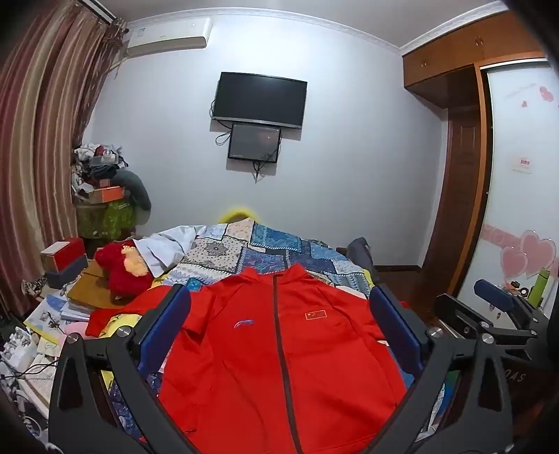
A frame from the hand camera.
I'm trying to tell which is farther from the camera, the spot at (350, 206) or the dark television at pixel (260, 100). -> spot at (350, 206)
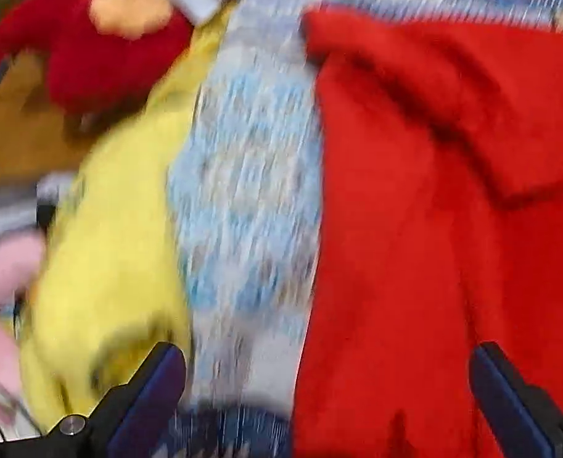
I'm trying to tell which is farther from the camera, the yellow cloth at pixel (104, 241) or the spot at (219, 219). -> spot at (219, 219)
